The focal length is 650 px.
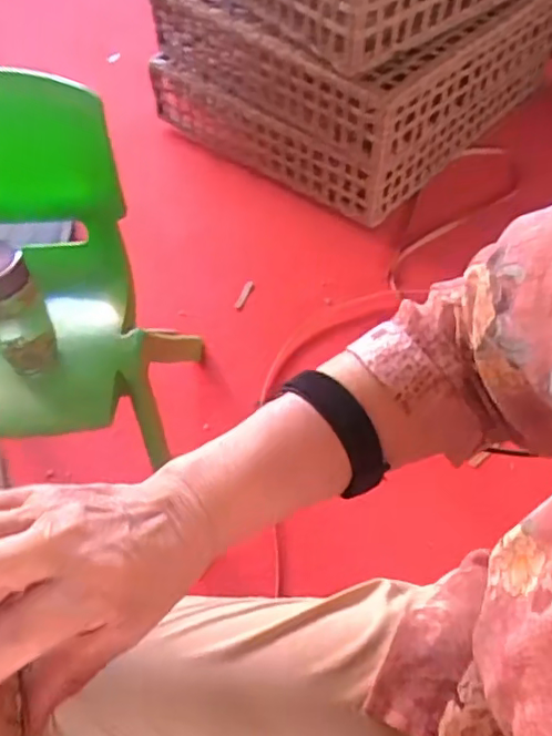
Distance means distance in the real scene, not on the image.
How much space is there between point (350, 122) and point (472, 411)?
1084 millimetres

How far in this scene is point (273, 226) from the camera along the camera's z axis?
1.476 meters

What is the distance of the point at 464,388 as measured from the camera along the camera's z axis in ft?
1.221

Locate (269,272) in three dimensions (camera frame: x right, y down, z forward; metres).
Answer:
(-0.014, -0.192, 1.365)

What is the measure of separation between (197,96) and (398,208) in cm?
64.3

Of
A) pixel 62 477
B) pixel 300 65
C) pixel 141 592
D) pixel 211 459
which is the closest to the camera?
pixel 141 592

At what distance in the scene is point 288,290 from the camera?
1334mm

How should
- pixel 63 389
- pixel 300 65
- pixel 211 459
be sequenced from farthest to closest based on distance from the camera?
pixel 300 65, pixel 63 389, pixel 211 459

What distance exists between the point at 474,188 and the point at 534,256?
57.57 inches

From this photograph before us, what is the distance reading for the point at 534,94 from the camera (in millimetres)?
1819

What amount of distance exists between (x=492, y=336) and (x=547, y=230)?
0.179 ft

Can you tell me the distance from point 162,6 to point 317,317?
3.237 feet

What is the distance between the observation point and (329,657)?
41.7 cm

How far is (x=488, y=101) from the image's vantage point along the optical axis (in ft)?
5.265

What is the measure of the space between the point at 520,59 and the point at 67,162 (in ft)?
3.712

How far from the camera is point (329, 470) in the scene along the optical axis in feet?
1.192

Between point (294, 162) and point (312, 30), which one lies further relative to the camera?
point (294, 162)

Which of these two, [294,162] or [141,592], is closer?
[141,592]

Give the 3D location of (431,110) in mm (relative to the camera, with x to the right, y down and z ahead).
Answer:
(305, -503, 1361)

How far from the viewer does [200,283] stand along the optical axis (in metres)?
1.383

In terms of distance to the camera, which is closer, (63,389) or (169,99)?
(63,389)

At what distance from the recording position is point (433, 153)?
59.50 inches

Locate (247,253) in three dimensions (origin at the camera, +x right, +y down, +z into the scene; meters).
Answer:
(-0.060, -0.235, 1.396)
